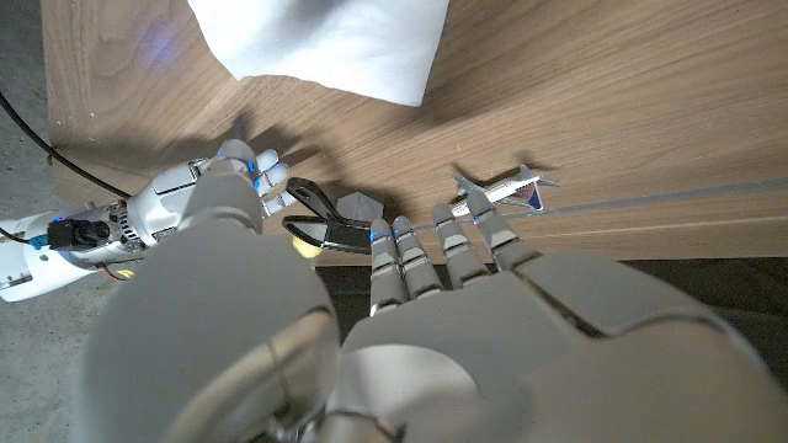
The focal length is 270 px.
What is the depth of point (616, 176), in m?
0.275
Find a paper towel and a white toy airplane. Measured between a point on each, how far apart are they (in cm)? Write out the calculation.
Paper towel: pixel (353, 44), depth ~ 18.4 cm
White toy airplane: pixel (521, 185), depth ~ 27.5 cm
Difference across the image ~ 17.3 cm
Depth difference = 27.5 - 18.4 = 9.1 cm
Straight-line distance = sqrt(difference across the image**2 + depth difference**2) = sqrt(17.3**2 + 9.1**2) = 19.5 cm
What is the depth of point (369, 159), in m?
0.318
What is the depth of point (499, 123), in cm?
23.4
